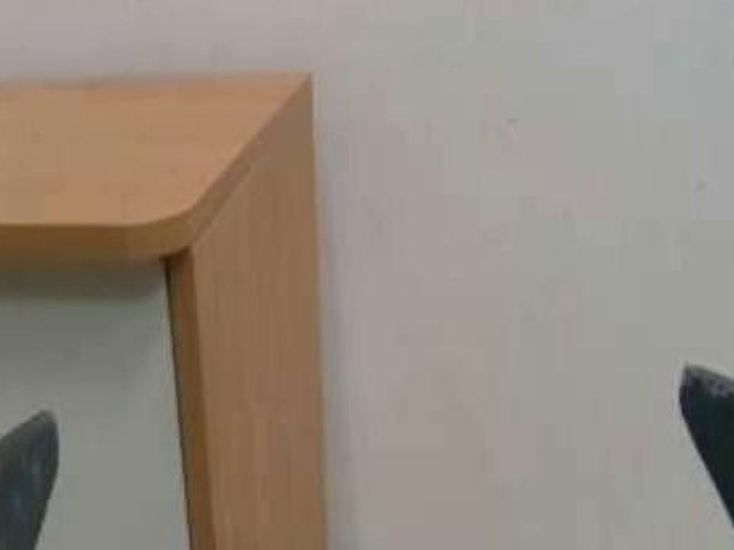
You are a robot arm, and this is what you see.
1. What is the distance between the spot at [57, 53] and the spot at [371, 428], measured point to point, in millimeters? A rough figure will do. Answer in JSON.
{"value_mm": 395}
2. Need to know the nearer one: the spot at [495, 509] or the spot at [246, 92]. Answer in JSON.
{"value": "spot at [246, 92]"}
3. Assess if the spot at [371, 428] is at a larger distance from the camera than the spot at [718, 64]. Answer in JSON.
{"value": true}
